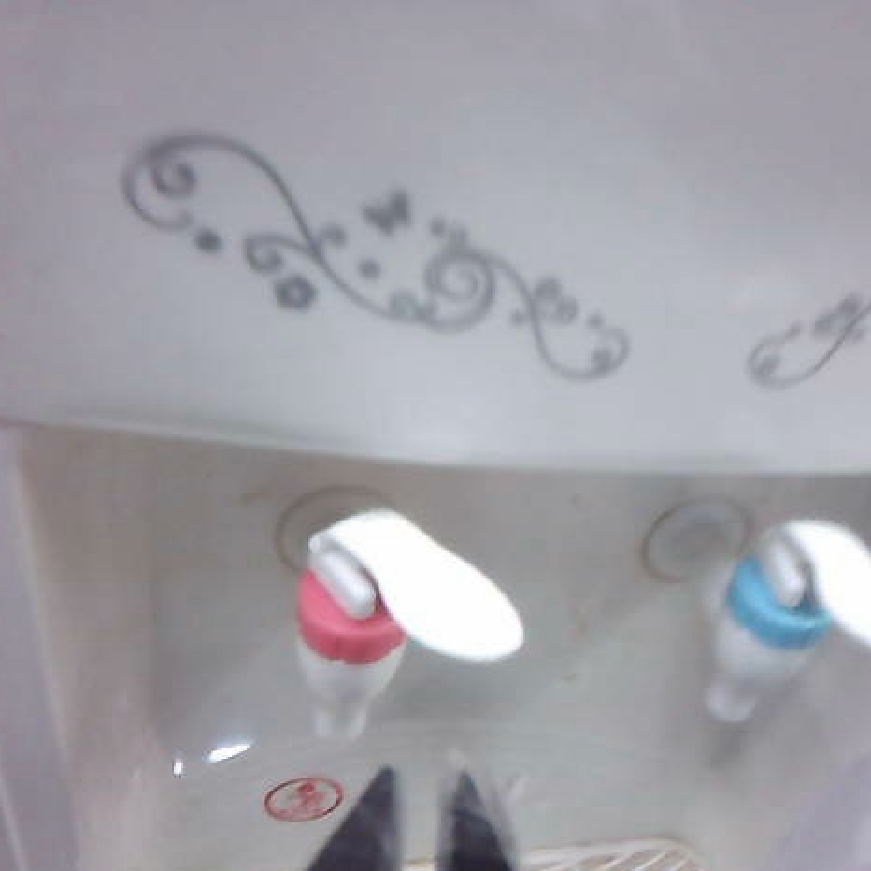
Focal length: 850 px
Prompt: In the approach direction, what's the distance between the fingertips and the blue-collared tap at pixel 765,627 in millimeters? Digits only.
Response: 93

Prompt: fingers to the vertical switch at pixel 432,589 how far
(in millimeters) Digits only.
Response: 62

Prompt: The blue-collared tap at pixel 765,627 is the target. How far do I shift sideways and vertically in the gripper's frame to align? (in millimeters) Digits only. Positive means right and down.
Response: 71, 55

